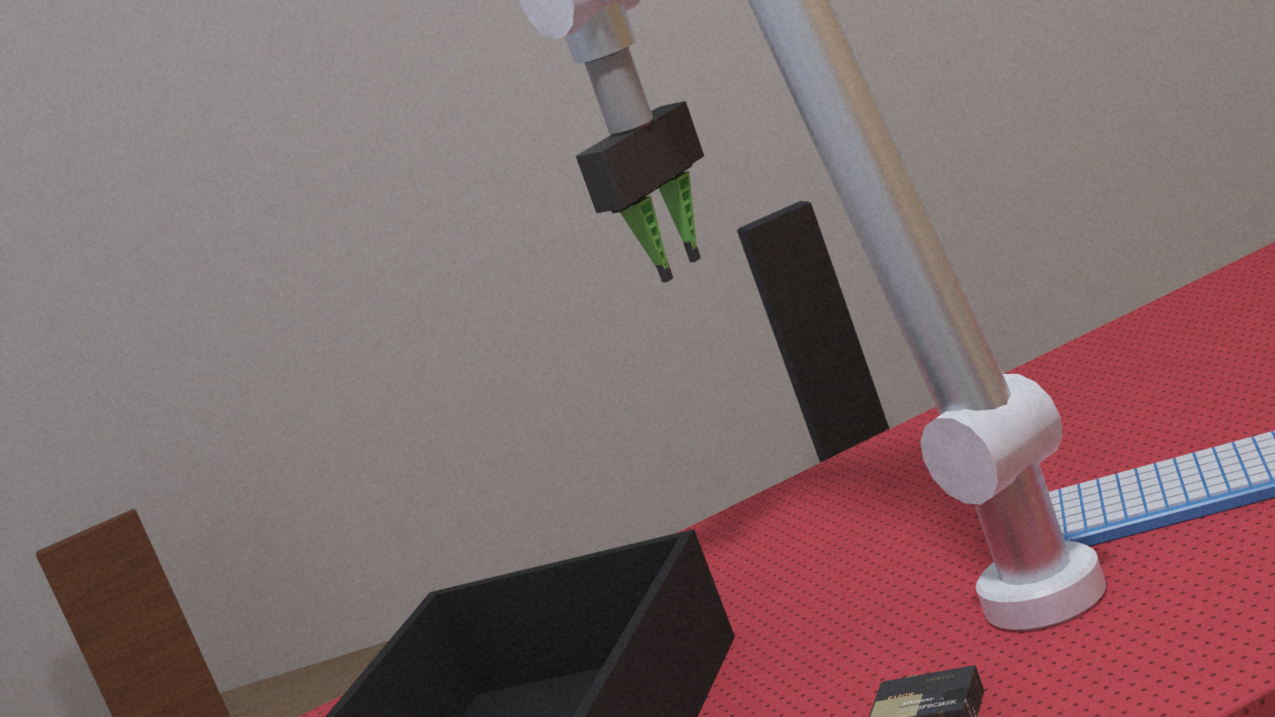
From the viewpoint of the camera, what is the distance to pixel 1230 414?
184.9 cm

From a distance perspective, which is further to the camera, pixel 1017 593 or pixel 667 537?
pixel 667 537

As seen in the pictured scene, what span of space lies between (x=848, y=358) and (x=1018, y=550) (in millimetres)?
1531

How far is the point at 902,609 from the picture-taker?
5.526 feet

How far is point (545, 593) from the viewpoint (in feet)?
5.882

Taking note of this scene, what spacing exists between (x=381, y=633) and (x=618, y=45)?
2.749 metres

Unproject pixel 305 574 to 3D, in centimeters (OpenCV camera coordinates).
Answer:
(-77.8, 50.7, 418.4)

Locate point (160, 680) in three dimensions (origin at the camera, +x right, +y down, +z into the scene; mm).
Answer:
(-1013, 684, 3793)

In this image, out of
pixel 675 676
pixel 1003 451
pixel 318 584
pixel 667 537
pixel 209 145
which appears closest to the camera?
pixel 1003 451

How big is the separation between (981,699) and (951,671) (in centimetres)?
3.3

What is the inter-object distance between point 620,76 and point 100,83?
2.508m

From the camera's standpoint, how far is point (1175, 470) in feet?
5.640

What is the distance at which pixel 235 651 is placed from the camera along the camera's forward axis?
13.966ft

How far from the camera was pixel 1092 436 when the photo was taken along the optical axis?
193.1 centimetres

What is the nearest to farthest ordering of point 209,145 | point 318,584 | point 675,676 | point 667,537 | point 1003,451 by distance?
1. point 1003,451
2. point 675,676
3. point 667,537
4. point 209,145
5. point 318,584

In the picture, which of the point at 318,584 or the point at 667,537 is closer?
the point at 667,537

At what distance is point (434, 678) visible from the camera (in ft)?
5.855

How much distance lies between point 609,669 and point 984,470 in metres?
0.357

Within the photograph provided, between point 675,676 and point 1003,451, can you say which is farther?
point 675,676

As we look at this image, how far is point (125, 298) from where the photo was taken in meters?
4.039

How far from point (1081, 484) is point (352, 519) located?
103.07 inches

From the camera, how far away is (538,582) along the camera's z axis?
1791 mm

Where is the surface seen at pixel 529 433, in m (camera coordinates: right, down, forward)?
(-0.244, 0.170, 4.034)
